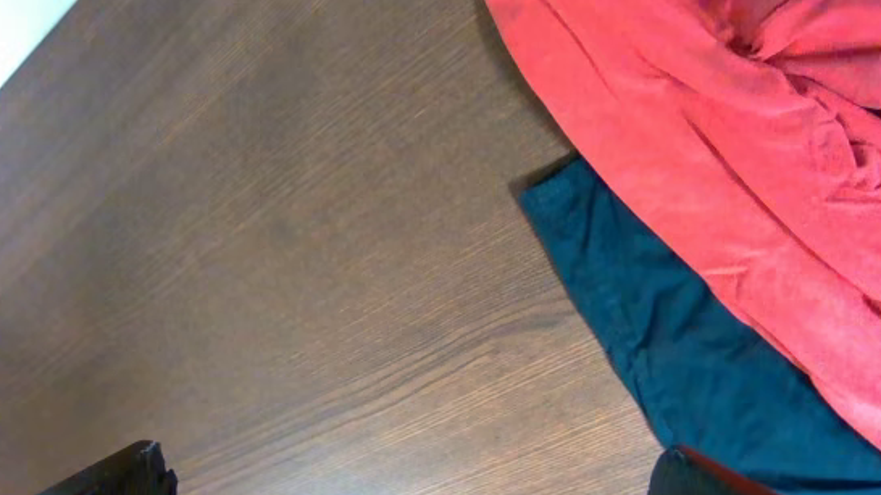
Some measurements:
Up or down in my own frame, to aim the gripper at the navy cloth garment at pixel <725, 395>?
Shift down.
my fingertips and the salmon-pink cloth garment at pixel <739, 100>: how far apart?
27cm.
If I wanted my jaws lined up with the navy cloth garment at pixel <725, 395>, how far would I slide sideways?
Estimate: 18cm to the right.
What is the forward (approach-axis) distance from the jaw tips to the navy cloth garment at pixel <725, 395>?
About 18cm, forward only.
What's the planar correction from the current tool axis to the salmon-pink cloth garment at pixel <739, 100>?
Go 17cm to the right and 4cm up.
